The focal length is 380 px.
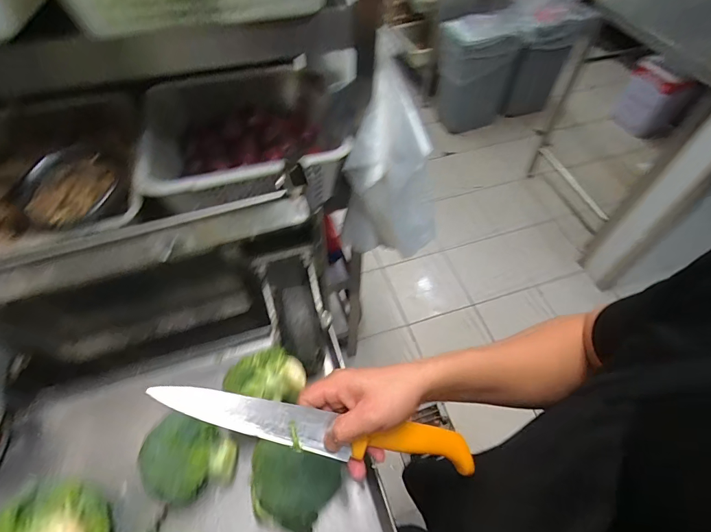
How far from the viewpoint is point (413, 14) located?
2.217m

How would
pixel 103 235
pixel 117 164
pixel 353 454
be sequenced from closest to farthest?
pixel 353 454 < pixel 103 235 < pixel 117 164

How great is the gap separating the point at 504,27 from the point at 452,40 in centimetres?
24.8

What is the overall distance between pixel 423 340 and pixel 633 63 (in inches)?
67.24

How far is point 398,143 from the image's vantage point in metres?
0.650

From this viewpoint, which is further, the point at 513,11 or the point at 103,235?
the point at 513,11

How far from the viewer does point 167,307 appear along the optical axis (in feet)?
2.220

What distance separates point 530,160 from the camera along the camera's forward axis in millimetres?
2157

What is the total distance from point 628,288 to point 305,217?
1741 millimetres

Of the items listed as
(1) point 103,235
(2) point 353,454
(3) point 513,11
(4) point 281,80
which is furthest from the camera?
(3) point 513,11

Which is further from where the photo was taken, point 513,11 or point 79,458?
point 513,11

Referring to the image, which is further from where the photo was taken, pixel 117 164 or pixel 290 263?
pixel 117 164

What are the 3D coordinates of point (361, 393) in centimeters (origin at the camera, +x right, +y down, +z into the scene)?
(0.6, 12.3, 36.7)

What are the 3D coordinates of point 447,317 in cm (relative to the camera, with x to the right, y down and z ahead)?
(39.9, 22.4, 165.3)

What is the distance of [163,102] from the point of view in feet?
2.349

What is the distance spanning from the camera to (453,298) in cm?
180.8

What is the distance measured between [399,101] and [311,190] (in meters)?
0.217

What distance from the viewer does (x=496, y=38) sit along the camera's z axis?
1.916 metres

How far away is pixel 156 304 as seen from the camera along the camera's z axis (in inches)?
25.89

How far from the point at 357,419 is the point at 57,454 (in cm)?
51.3

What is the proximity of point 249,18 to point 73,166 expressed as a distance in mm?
398

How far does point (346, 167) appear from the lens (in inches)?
26.43

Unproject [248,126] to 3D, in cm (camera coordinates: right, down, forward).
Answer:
(-20.3, -26.6, 72.7)
